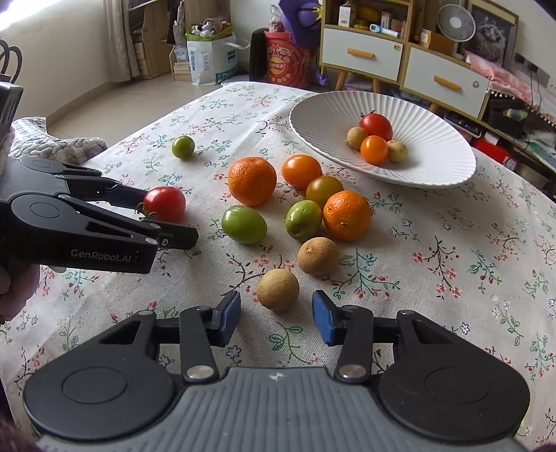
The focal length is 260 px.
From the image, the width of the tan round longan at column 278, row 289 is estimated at three centimetres.
